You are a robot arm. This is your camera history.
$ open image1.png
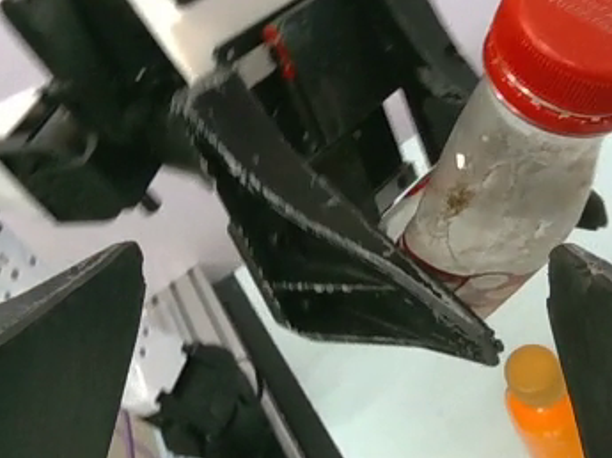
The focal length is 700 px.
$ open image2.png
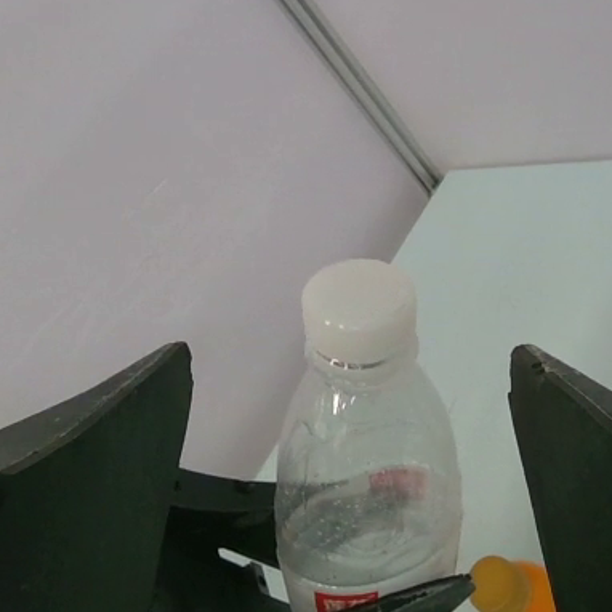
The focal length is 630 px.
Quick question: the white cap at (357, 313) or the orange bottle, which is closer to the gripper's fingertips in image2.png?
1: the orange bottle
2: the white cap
2
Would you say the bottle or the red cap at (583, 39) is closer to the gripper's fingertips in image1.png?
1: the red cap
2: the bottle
1
